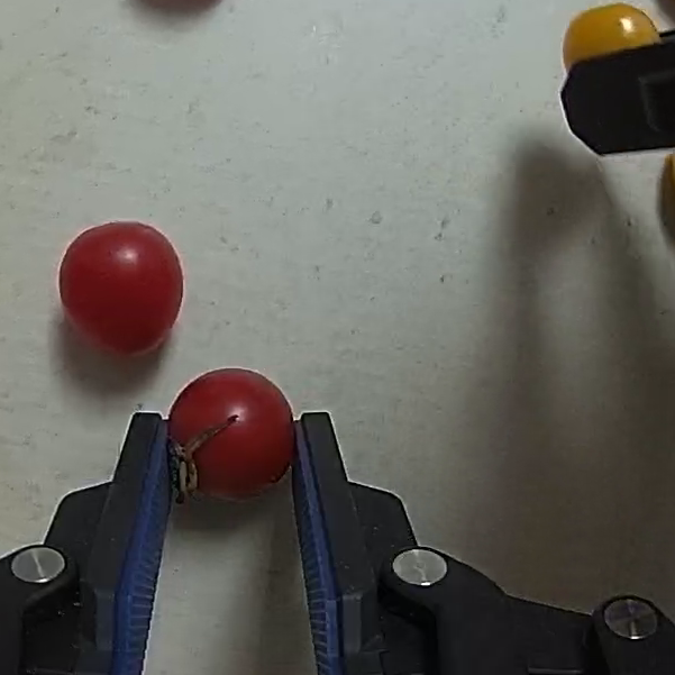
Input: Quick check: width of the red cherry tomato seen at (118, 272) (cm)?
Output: 2.2 cm
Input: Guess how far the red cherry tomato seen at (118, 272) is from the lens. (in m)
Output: 0.117 m
